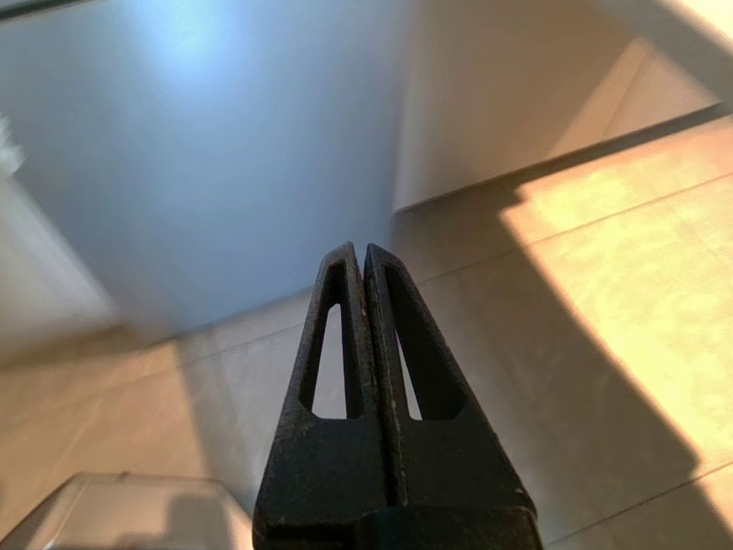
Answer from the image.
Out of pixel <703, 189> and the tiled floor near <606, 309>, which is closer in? tiled floor near <606, 309>
